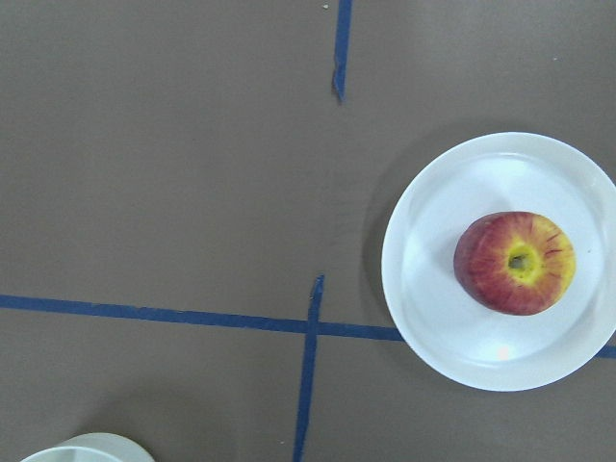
camera range to the point at [346, 338]: 13.3 in
distance camera to the point at [475, 148]: 12.7 in
depth reading for the point at [375, 180]: 13.3 in
estimated 3D distance, the point at [232, 382] to the point at [375, 180]: 7.4 in
